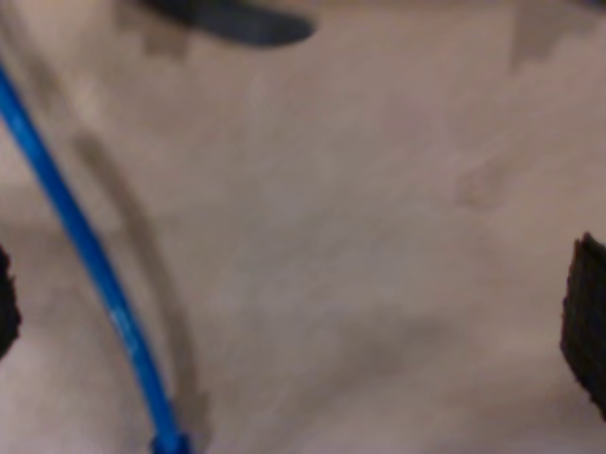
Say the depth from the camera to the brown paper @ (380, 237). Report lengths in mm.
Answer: 214mm
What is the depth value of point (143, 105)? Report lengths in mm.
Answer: 193mm
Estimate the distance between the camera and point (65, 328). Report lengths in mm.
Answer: 226mm
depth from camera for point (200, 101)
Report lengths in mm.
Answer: 193mm
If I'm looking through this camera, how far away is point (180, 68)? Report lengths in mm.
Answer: 188mm
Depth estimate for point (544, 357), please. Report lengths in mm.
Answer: 235mm
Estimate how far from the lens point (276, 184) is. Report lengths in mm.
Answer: 205mm
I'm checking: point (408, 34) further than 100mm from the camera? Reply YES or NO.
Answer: YES
